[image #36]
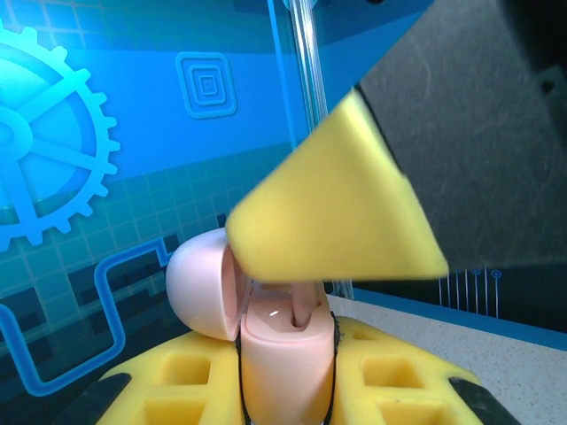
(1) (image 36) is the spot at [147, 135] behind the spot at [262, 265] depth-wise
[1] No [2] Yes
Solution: 2
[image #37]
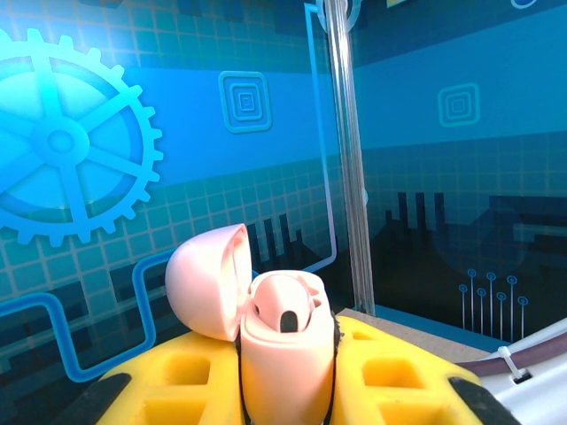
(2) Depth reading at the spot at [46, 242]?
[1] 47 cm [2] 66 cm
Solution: 1
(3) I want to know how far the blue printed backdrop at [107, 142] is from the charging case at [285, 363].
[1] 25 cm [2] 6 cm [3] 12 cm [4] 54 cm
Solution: 4
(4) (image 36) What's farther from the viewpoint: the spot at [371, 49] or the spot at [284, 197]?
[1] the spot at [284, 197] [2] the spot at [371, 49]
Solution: 2
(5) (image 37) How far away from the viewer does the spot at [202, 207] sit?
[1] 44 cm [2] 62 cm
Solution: 2
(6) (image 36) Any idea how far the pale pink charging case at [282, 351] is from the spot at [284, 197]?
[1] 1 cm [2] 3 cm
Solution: 2
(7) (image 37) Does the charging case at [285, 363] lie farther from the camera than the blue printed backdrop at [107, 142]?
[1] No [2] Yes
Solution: 1
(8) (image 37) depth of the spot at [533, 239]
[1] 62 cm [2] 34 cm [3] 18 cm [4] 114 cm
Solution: 1
